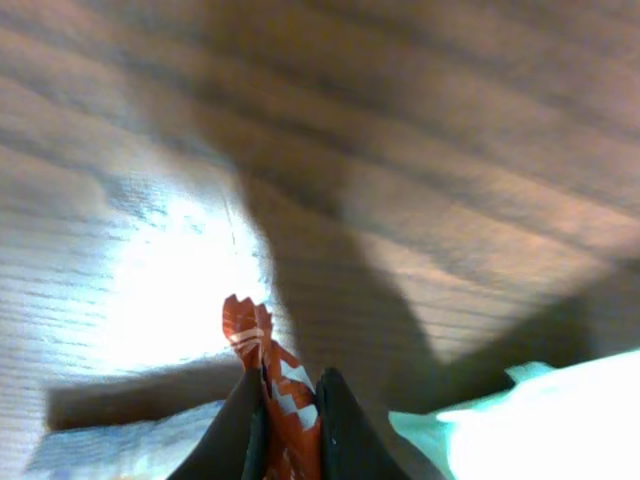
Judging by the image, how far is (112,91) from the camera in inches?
3.73

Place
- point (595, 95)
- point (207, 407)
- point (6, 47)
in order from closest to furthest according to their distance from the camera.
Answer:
point (6, 47), point (595, 95), point (207, 407)

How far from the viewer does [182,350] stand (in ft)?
0.423

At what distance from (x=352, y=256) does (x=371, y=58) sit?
5.2 centimetres

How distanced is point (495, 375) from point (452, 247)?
0.056 meters

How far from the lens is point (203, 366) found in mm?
133

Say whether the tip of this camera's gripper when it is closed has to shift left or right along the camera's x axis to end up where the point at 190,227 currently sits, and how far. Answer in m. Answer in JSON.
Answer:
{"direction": "left", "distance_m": 0.025}

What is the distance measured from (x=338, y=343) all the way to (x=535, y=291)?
2.50 inches

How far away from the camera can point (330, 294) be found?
129 mm

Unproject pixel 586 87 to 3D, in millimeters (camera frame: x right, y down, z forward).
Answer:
(66, -38, 113)

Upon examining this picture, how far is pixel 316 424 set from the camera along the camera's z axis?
7.2 centimetres

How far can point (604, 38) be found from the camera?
0.109 metres

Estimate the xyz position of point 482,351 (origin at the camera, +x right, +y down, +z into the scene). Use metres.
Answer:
(0.053, 0.037, 0.148)

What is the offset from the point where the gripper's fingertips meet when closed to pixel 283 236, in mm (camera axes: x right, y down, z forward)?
(-1, -35, 23)

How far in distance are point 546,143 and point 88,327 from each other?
136mm

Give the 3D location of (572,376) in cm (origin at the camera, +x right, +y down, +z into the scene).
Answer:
(7.0, 3.8, 12.6)

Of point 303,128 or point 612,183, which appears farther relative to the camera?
point 612,183

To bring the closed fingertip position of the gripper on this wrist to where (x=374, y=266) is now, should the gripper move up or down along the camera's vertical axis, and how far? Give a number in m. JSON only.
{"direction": "up", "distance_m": 0.026}

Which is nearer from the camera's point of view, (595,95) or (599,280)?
(595,95)

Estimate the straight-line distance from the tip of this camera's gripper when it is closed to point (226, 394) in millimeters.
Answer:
52

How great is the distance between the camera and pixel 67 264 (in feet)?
0.364

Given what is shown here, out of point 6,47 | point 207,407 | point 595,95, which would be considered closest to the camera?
point 6,47

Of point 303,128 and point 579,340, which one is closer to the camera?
point 303,128

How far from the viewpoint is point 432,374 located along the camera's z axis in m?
0.149

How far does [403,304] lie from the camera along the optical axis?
0.441 feet

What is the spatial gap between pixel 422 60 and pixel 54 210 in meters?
0.098

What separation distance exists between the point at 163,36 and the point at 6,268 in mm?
74
